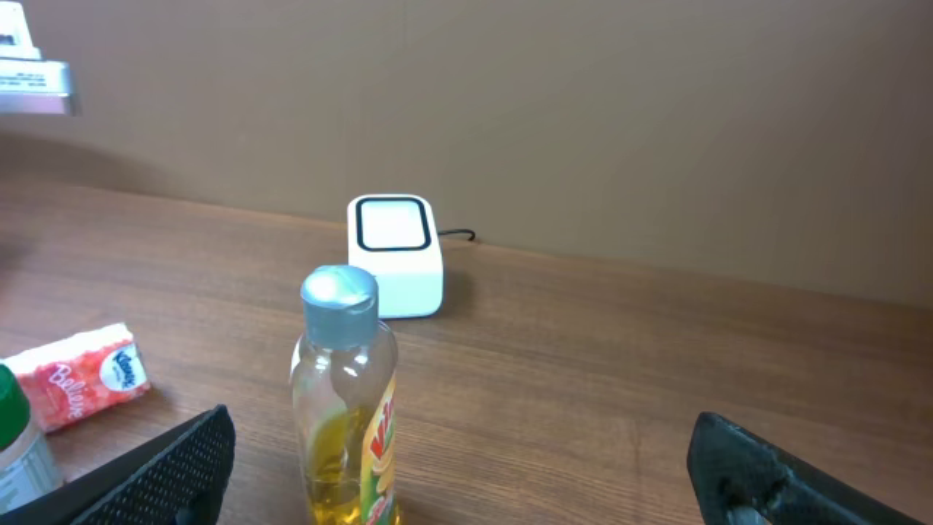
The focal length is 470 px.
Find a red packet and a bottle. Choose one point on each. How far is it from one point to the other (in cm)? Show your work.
Red packet: at (79, 374), depth: about 30.8 cm
Bottle: at (344, 371), depth: about 19.4 cm
Gap across the image: about 20.6 cm
Depth gap = 30.8 - 19.4 = 11.4 cm
Total distance = sqrt(gap across the image^2 + depth gap^2) = sqrt(20.6^2 + 11.4^2) = 23.5 cm
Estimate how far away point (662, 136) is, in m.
0.54
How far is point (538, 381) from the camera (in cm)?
39.2
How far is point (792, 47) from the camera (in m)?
0.48
